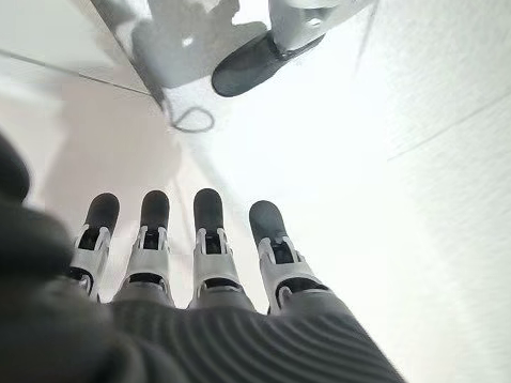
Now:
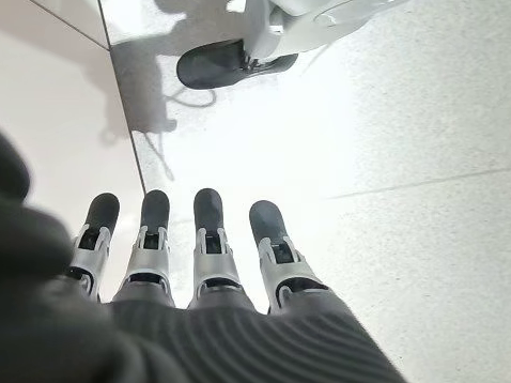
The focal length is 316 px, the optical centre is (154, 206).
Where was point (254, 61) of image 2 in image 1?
[289, 51]
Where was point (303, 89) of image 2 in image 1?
[344, 52]
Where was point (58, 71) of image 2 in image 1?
[134, 131]
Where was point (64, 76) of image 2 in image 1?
[139, 133]
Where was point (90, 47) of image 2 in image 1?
[140, 99]
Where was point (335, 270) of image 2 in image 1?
[449, 215]
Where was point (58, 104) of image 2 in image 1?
[146, 159]
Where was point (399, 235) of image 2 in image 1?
[504, 156]
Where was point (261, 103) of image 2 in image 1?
[306, 82]
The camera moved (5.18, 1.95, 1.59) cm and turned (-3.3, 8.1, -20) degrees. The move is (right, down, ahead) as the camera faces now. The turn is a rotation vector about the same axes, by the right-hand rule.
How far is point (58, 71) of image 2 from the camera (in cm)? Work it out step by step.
Same point in image 1: (134, 131)
Lens distortion: small
Without the rotation = (134, 131) rotated by (3.3, -8.1, 20) degrees = (120, 100)
Parallax in x = 120 - 58 = 62 px
Pixels from centre = 120 - 154 = -34 px
Depth = (focal length * move right - pixels from centre * move ahead) / parallax = (316 * 5.18 - (-34) * 1.59) / 62 = (1636.88 - (-54.06)) / 62 = 1690.94 / 62 = 27.3 cm
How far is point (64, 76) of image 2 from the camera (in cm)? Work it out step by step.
Same point in image 1: (139, 133)
Lens distortion: small
Without the rotation = (139, 133) rotated by (3.3, -8.1, 20) degrees = (124, 104)
Parallax in x = 124 - 64 = 60 px
Pixels from centre = 124 - 154 = -30 px
Depth = (focal length * move right - pixels from centre * move ahead) / parallax = (316 * 5.18 - (-30) * 1.59) / 60 = (1636.88 - (-47.7)) / 60 = 1684.58 / 60 = 28.1 cm
